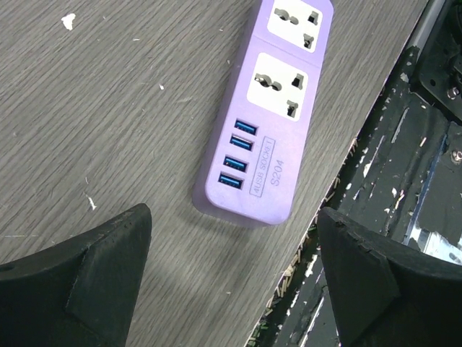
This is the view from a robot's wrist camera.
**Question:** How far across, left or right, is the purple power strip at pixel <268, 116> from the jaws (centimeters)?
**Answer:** 1.9 centimeters right.

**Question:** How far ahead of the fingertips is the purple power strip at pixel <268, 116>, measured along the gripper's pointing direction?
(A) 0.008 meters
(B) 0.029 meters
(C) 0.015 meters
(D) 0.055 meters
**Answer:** D

